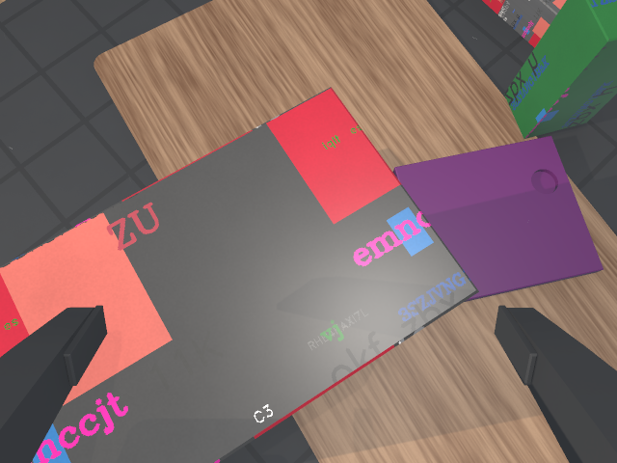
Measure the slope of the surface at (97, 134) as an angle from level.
0°
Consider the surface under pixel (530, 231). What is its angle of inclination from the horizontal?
0°
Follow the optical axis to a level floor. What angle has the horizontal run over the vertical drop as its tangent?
17°
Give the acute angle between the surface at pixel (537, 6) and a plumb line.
1°
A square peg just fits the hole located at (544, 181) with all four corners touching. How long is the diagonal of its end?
18 mm
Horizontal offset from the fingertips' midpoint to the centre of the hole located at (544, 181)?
202 mm
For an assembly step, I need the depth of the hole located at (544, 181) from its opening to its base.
4 mm
